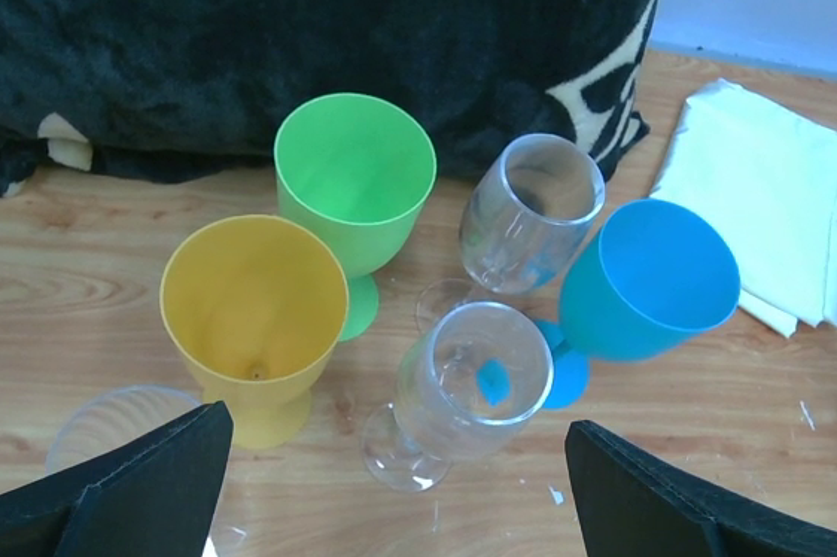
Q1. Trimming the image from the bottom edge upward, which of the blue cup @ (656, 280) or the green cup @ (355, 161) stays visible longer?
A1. the green cup

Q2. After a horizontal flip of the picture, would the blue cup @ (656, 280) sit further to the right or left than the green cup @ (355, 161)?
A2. left

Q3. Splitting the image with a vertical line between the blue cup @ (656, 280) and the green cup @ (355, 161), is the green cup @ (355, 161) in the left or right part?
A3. left

